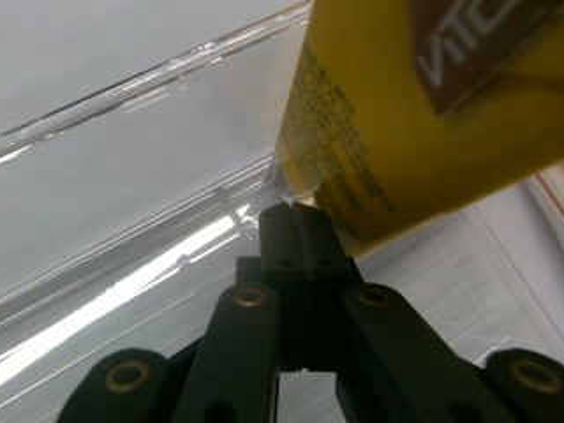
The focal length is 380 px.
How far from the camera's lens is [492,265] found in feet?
0.50

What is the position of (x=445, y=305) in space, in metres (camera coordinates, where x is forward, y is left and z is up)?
(0.144, -0.059, -0.035)

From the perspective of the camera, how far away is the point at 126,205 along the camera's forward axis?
5.18 inches

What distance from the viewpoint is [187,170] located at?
5.44 inches

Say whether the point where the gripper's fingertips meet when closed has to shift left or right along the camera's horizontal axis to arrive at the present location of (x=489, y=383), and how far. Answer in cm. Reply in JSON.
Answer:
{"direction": "right", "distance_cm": 3.0}

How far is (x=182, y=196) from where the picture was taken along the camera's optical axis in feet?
0.45

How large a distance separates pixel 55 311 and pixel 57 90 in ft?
0.26

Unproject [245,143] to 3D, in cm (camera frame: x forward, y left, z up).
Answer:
(14.4, 1.4, 2.6)

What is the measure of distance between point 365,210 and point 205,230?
2.72 inches

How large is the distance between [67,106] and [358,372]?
0.434 ft

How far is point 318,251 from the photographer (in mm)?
84

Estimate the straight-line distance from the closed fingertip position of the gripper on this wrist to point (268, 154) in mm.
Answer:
43

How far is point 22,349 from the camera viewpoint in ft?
0.38

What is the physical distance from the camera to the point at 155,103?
0.463 feet

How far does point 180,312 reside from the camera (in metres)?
0.13

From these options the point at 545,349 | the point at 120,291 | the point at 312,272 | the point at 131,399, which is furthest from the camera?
the point at 545,349

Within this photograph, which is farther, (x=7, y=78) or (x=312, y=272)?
(x=7, y=78)

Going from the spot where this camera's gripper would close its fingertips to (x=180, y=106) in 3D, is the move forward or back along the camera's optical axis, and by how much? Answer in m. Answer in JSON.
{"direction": "forward", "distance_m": 0.029}

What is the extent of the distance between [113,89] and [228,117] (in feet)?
0.14

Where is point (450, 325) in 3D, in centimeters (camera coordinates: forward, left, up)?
(14.2, -6.0, -4.1)

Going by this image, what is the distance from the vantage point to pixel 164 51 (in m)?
0.15

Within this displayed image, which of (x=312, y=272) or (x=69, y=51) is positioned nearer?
(x=312, y=272)

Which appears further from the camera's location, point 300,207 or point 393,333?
point 300,207

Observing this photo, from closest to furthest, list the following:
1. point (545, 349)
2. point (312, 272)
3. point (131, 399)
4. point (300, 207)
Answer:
point (131, 399)
point (312, 272)
point (300, 207)
point (545, 349)

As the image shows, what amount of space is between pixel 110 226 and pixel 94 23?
0.08m

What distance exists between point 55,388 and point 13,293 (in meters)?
0.03

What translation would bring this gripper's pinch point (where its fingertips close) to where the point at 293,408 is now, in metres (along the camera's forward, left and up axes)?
(0.014, -0.003, -0.058)
